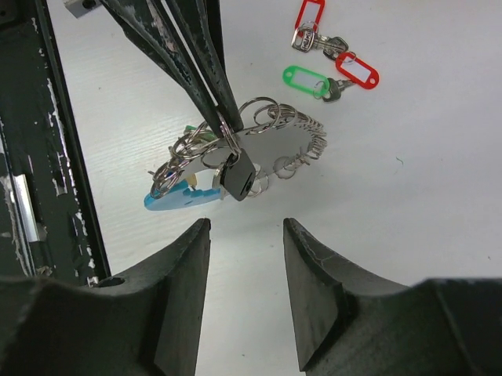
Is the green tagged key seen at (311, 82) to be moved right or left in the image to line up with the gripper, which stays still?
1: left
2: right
1

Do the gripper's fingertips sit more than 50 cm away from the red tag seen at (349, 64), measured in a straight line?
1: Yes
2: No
2

